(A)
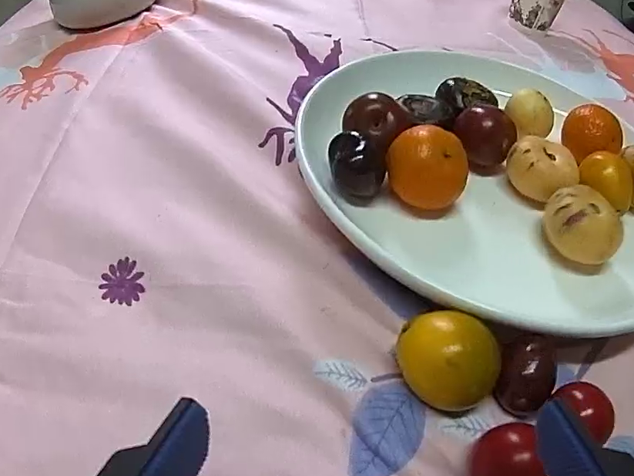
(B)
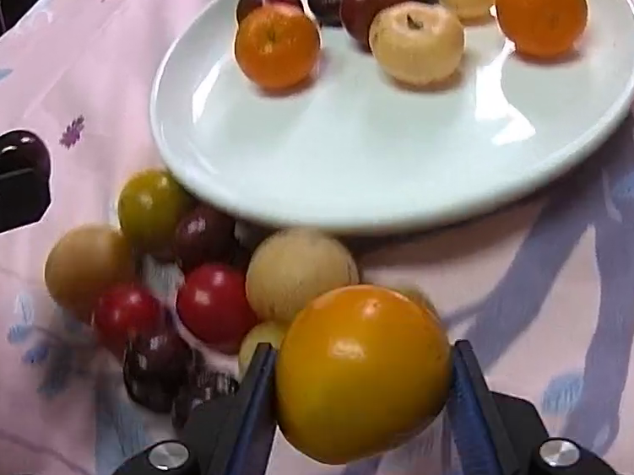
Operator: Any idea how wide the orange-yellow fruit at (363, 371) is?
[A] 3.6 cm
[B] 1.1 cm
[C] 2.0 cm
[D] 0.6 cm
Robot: A
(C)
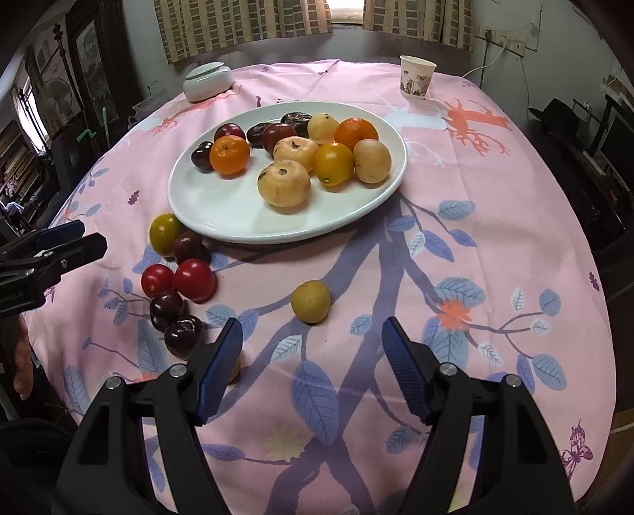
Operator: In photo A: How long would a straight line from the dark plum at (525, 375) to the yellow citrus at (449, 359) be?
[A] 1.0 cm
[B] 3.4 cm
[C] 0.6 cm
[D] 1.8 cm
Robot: B
